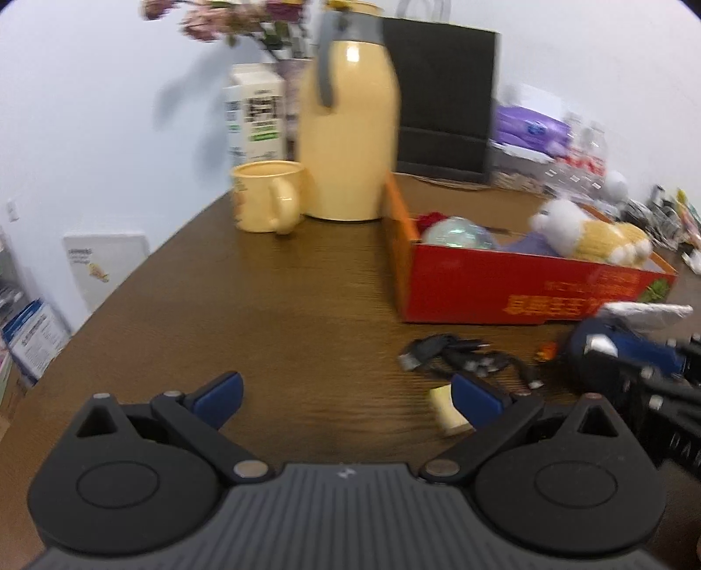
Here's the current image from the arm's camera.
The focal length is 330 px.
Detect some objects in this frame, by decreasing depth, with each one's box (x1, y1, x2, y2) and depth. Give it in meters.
1. clear plastic bottle: [552, 113, 586, 200], 0.545 m
2. clear plastic bottle: [584, 122, 607, 198], 0.512 m
3. purple tissue pack: [495, 106, 569, 158], 0.439 m
4. milk carton: [225, 64, 287, 166], 0.439 m
5. black box: [384, 18, 498, 184], 0.432 m
6. yellow thermos jug: [296, 0, 400, 221], 0.381 m
7. yellow mug: [230, 160, 304, 235], 0.376 m
8. clear plastic ball: [422, 217, 499, 250], 0.287 m
9. plush toy: [531, 200, 651, 267], 0.257 m
10. red cardboard box: [383, 174, 676, 324], 0.238 m
11. yellow block: [429, 384, 474, 436], 0.175 m

